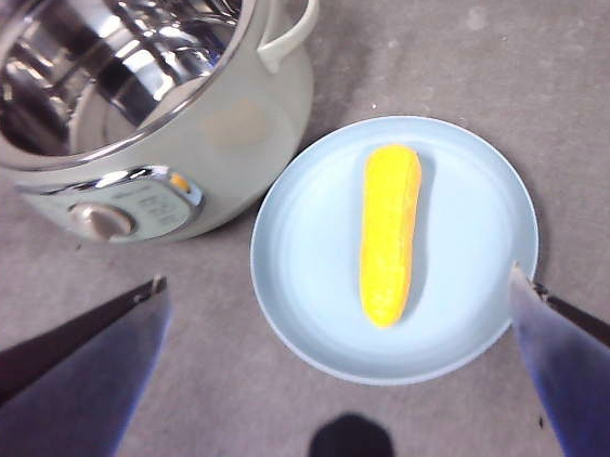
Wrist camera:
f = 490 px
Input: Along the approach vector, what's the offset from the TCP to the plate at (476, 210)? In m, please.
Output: Approximately 0.210 meters.
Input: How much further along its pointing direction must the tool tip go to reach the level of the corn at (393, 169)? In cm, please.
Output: 21.3 centimeters.
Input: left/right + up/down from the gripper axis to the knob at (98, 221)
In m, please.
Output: To center the knob at (98, 221) on the tool axis, the gripper moves 0.163 meters to the left and 0.062 meters down.
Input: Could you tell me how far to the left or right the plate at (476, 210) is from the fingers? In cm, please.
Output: Something like 9.7 centimeters to the right.
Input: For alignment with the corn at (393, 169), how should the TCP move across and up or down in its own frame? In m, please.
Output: Go 0.036 meters to the right and 0.035 meters down.
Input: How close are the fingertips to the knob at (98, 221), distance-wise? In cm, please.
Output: About 25.3 centimeters from the knob at (98, 221).
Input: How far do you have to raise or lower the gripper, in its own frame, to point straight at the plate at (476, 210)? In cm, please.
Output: Move 6.6 centimeters down.
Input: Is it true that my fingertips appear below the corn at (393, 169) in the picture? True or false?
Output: True.
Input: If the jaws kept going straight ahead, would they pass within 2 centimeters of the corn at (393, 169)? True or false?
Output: false
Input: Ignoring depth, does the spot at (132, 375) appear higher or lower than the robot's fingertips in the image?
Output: The spot at (132, 375) is lower in the image.
